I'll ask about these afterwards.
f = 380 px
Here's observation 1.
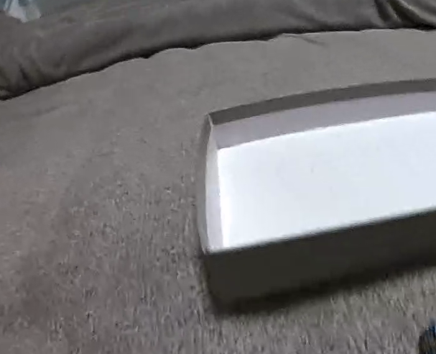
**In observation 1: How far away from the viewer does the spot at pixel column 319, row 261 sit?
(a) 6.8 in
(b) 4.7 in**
a

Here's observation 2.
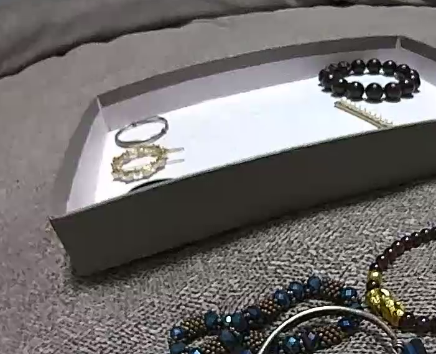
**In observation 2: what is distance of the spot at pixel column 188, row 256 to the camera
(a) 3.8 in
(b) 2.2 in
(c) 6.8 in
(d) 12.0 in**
c

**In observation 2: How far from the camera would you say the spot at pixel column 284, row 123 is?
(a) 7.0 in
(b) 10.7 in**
b

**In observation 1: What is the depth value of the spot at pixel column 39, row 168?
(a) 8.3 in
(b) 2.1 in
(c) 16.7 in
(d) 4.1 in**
c

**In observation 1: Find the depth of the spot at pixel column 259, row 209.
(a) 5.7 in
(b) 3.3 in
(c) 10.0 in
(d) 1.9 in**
c

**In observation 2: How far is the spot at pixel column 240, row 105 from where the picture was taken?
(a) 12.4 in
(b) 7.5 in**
a

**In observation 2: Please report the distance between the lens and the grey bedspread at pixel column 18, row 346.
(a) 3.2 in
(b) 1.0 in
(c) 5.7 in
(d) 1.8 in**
c

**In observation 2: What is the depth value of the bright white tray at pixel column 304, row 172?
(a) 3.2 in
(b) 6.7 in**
b

